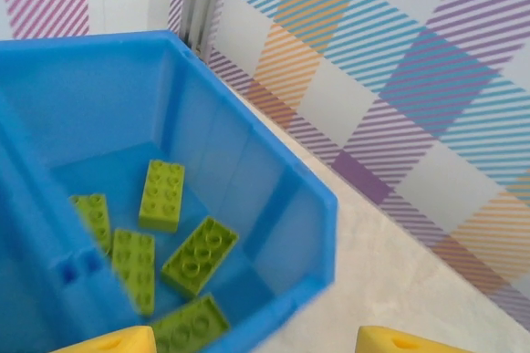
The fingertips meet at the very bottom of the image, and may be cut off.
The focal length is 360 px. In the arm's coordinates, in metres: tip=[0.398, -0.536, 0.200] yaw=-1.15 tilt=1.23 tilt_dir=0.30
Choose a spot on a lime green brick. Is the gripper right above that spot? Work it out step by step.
Lime green brick: at (160, 211)
Going straight down, the gripper lands: below the picture
Offset right in the picture ≈ -0.033 m
Offset up in the picture ≈ 0.163 m
Picture right, in the arm's axes = (cos(yaw), sin(yaw)) = (cos(-1.15), sin(-1.15)) = (0.408, -0.913)
Picture up, in the arm's axes = (-sin(yaw), cos(yaw)) = (0.913, 0.408)
Move = offset right × picture right + offset up × picture up = -0.033 × (0.408, -0.913) + 0.163 × (0.913, 0.408) = (0.135, 0.097) m
New position = tip + move = (0.398, -0.536) + (0.135, 0.097) = (0.533, -0.439) m
Length of the move = √(0.135² + 0.097²) = 0.166 m
Lined up (within 0.02 m)? 0.166 ≥ 0.02, so no
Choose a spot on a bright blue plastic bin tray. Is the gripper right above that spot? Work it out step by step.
Bright blue plastic bin tray: at (70, 117)
Going straight down, the gripper lands: below the picture
Offset right in the picture ≈ -0.117 m
Offset up in the picture ≈ 0.211 m
Picture right, in the arm's axes = (cos(yaw), sin(yaw)) = (cos(-1.15), sin(-1.15)) = (0.408, -0.913)
Picture up, in the arm's axes = (-sin(yaw), cos(yaw)) = (0.913, 0.408)
Move = offset right × picture right + offset up × picture up = -0.117 × (0.408, -0.913) + 0.211 × (0.913, 0.408) = (0.145, 0.193) m
New position = tip + move = (0.398, -0.536) + (0.145, 0.193) = (0.543, -0.343) m
Length of the move = √(0.145² + 0.193²) = 0.241 m
Lined up (within 0.02 m)? 0.241 ≥ 0.02, so no
